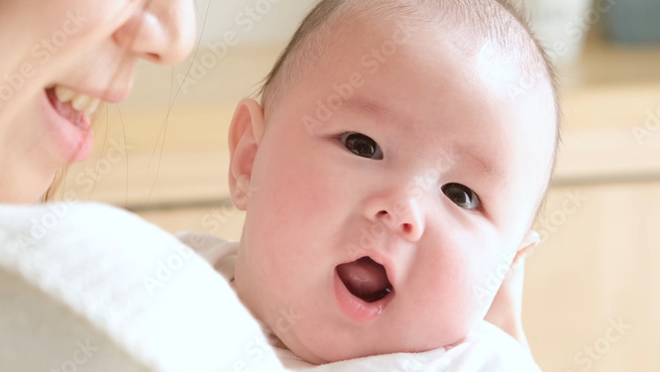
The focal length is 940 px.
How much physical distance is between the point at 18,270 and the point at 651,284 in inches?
68.0

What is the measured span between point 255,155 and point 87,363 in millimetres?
521

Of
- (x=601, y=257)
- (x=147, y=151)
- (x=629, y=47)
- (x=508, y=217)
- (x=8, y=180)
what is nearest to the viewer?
(x=8, y=180)

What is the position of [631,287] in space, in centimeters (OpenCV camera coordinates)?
(62, 21, 197)

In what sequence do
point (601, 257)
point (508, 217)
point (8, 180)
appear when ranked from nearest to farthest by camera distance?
1. point (8, 180)
2. point (508, 217)
3. point (601, 257)

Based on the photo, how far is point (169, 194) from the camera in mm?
1641

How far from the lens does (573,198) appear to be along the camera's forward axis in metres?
1.88

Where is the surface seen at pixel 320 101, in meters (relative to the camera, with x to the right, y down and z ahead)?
(-0.01, -0.08, 0.90)

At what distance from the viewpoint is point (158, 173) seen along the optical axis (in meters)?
1.61

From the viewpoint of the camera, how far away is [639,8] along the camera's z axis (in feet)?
7.55

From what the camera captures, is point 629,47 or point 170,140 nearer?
point 170,140

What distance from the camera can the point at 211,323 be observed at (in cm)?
50

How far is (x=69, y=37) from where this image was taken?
705 millimetres

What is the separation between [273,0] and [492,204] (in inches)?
55.7

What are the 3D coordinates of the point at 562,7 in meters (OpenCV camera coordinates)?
(0.52, -0.40, 2.13)

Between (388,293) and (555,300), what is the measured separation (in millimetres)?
1163

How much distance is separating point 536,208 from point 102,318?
24.2 inches

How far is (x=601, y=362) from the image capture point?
199cm

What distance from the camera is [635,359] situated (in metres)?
2.02

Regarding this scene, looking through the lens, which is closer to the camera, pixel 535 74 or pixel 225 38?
pixel 535 74

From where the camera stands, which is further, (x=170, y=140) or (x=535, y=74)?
(x=170, y=140)

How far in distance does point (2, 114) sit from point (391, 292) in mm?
366

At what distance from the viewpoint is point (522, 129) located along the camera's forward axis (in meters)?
0.91
